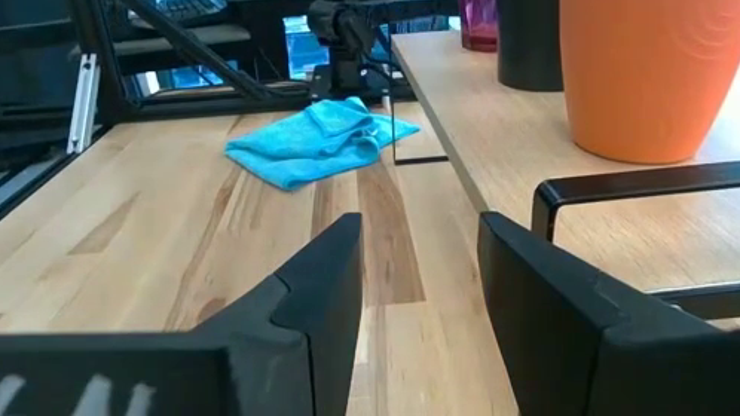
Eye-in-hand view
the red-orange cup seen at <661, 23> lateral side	Right.
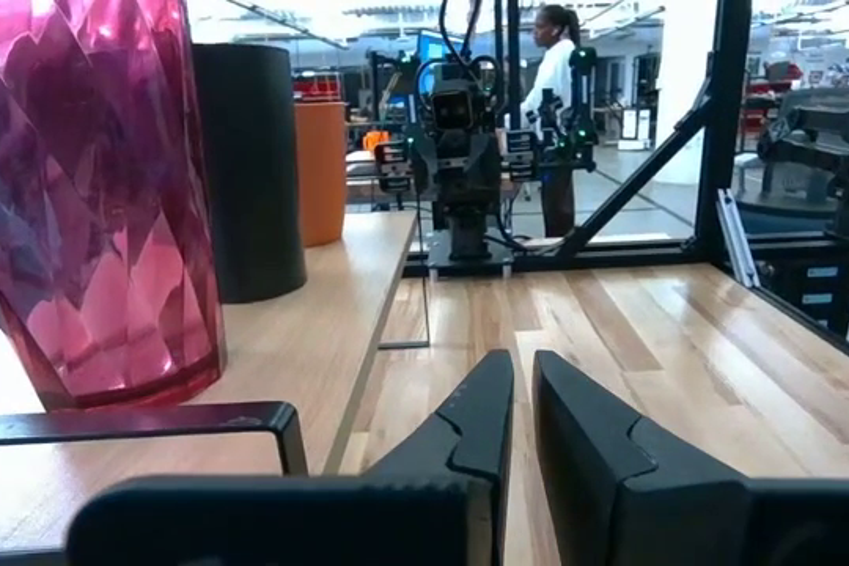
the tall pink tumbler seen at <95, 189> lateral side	Left.
